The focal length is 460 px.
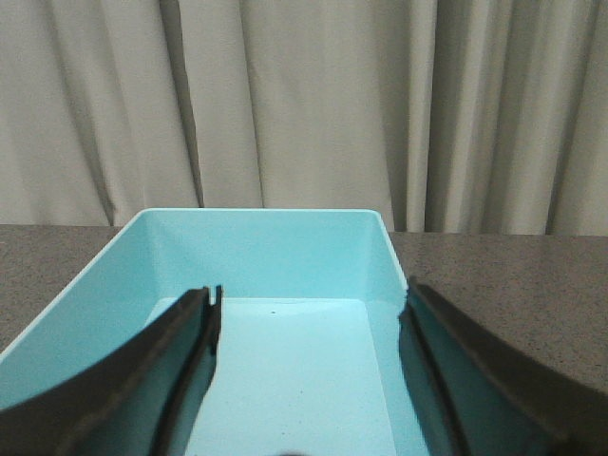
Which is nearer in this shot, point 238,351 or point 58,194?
point 238,351

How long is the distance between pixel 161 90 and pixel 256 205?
19.7 cm

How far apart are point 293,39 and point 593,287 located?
0.462 metres

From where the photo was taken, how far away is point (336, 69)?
0.595 metres

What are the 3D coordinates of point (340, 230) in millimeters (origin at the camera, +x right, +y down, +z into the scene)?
(36, 24, 470)

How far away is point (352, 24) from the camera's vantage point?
57.1 centimetres

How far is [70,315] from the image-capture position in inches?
12.69

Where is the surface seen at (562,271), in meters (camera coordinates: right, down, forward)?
(0.311, 0.077, 0.566)

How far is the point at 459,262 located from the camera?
58.8cm

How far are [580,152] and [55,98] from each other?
2.346 ft

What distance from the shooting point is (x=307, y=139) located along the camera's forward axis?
639 millimetres

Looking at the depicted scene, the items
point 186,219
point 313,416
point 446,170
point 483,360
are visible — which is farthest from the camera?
point 446,170

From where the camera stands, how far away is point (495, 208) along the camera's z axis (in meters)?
0.694

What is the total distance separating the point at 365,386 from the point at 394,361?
2.02 inches

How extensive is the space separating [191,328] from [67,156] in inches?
25.13

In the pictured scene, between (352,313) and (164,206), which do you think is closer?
(352,313)

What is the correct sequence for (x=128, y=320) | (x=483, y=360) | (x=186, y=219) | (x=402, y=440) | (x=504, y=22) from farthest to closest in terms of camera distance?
(x=504, y=22)
(x=186, y=219)
(x=128, y=320)
(x=402, y=440)
(x=483, y=360)

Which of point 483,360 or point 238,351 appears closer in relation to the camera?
point 483,360

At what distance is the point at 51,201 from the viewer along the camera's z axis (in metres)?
0.684

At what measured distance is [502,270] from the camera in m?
0.569

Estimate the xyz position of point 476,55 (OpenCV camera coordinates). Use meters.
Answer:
(0.218, -0.193, 0.597)

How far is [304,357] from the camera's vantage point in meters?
0.409

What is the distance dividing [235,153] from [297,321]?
0.885 feet
